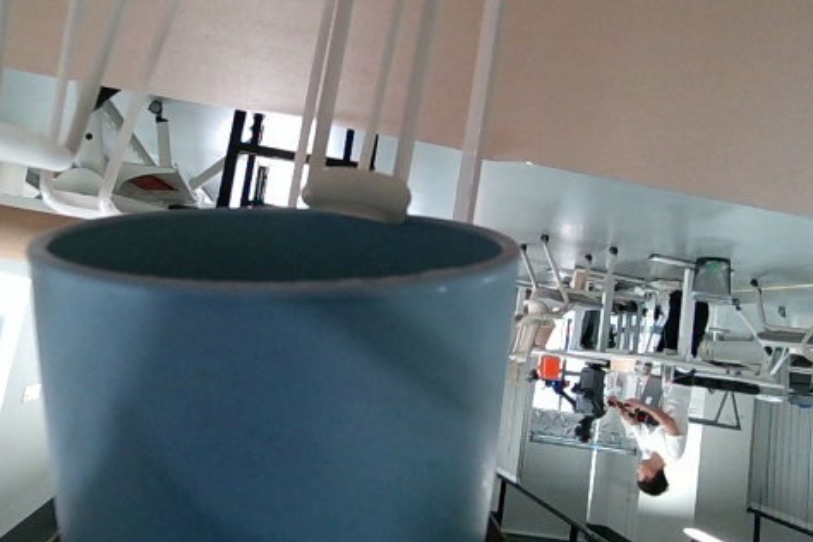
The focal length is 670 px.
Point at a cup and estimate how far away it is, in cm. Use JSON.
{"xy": [270, 426], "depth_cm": 8.0}
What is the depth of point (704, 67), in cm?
35.8
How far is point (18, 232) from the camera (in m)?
0.16
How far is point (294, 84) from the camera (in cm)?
47.5
